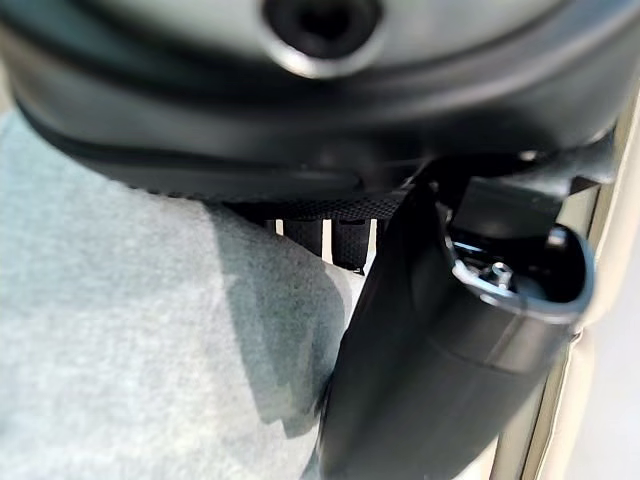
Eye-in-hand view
farther object (point x=98, y=60 | point x=381, y=186)	point x=381, y=186
dist point x=98, y=60 to point x=14, y=106	0.026 meters
point x=224, y=272 camera depth	0.077 meters
Distance (point x=106, y=365, point x=113, y=166)	0.038 meters
camera-to-point x=41, y=295 distance	0.055 meters
